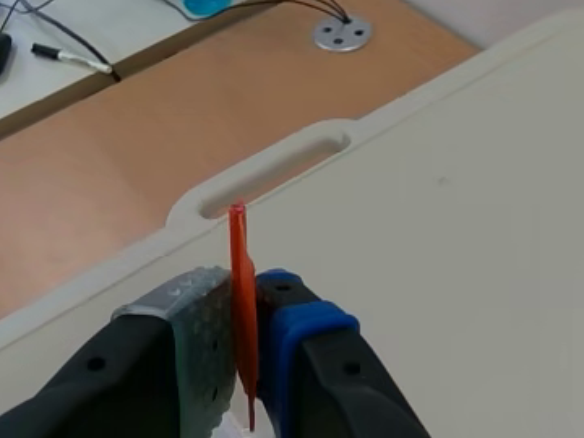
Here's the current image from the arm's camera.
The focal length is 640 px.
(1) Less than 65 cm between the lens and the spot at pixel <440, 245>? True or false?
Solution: True
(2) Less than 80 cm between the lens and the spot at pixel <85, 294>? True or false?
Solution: True
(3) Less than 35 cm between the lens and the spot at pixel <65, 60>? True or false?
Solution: False
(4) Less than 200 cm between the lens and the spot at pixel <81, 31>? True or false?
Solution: True
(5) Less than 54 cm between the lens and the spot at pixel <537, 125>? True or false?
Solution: True
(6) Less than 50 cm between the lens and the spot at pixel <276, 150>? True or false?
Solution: True
